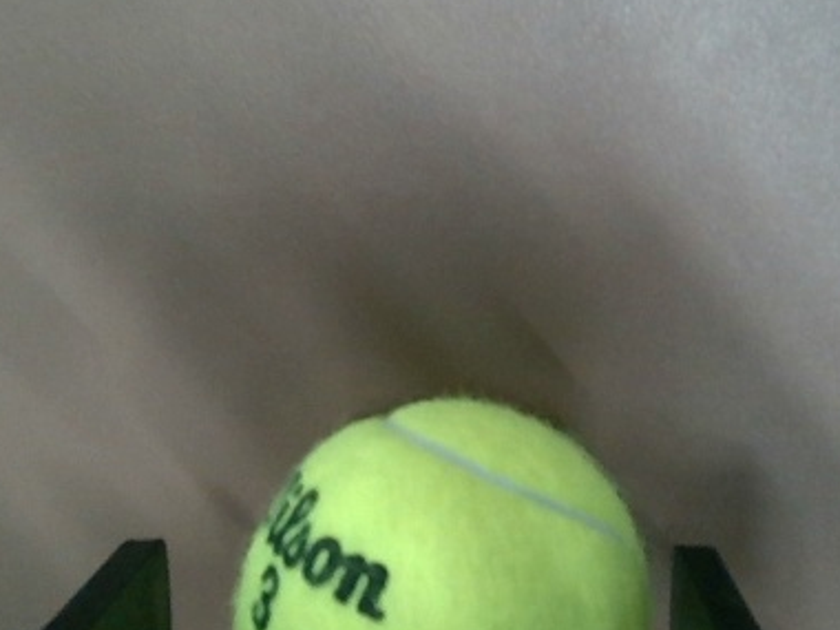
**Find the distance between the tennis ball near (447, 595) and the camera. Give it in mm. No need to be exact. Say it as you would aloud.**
One hundred twenty millimetres

